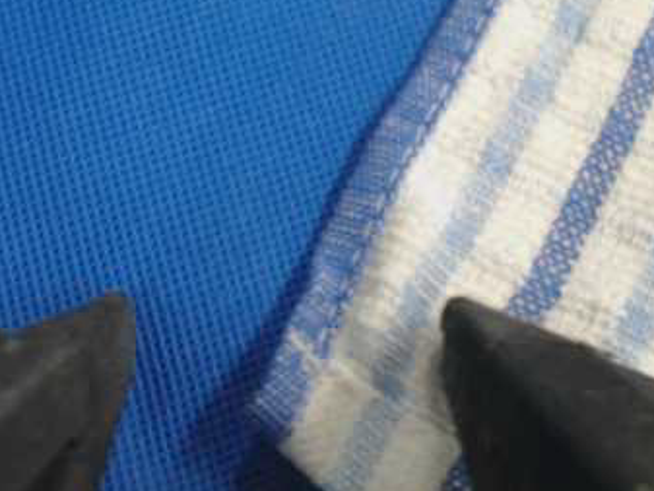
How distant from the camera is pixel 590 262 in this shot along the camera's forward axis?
180 mm

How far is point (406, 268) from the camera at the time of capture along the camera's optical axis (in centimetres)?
17.7

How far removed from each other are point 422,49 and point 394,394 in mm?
55

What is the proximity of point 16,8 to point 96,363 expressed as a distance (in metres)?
0.07

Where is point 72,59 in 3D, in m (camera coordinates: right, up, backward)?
(-0.038, 0.028, -0.183)

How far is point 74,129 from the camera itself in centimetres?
18.0

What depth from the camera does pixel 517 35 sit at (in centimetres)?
19.1

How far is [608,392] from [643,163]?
72 mm

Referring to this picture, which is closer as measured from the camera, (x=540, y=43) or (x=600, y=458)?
(x=600, y=458)

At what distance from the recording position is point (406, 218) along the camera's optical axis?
17.9 centimetres

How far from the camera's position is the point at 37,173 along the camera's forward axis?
17.7cm

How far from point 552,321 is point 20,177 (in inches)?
3.10

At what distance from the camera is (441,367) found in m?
0.17

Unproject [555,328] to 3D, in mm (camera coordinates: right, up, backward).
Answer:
(32, -12, -176)

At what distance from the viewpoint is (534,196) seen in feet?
0.60

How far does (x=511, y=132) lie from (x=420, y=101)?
0.01 metres

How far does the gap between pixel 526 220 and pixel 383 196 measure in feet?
0.07

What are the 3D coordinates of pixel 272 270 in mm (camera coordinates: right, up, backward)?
(-8, -4, -177)

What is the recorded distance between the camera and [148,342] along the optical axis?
170mm
